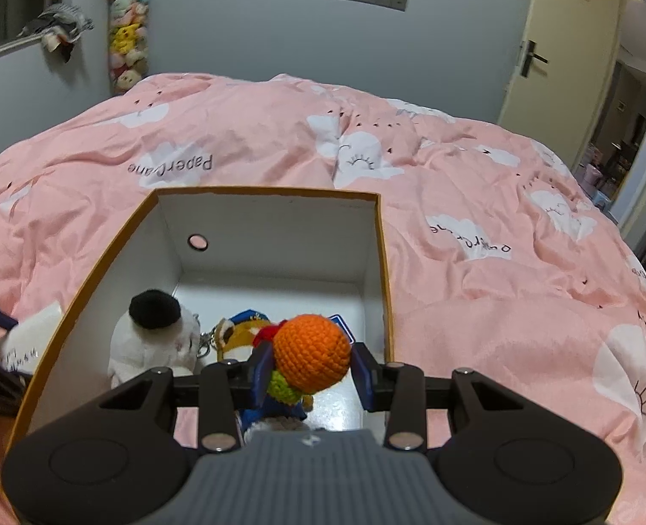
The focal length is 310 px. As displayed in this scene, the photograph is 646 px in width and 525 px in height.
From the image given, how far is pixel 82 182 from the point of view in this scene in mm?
390

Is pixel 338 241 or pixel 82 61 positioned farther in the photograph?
pixel 82 61

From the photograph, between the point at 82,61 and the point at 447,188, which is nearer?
the point at 447,188

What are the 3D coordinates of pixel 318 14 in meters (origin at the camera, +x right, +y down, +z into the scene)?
(-0.004, -1.396, 1.383)

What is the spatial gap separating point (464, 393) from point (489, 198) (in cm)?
61.5

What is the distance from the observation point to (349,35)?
1448 mm

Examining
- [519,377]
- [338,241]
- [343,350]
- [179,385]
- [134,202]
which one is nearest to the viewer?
[179,385]

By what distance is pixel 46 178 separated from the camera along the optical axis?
0.355 meters

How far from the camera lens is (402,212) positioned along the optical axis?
1.525 ft

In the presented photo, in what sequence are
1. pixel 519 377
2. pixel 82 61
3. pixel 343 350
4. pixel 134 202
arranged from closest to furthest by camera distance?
pixel 343 350
pixel 519 377
pixel 134 202
pixel 82 61

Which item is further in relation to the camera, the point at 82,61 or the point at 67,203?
the point at 82,61

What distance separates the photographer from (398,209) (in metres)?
0.471

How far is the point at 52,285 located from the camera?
27.0 cm

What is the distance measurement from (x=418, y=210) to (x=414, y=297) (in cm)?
17.5

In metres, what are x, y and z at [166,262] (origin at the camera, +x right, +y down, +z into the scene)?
(-0.163, -0.001, 0.304)

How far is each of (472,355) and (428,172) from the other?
46.6cm

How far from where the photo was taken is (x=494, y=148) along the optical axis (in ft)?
2.773

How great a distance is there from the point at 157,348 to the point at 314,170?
1.178 ft

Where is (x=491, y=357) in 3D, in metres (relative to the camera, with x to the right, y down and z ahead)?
(0.129, 0.071, 0.210)

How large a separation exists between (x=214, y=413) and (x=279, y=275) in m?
0.283

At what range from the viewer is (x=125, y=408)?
0.066m

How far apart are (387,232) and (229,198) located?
0.726 feet

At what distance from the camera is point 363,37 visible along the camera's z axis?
1.445 meters
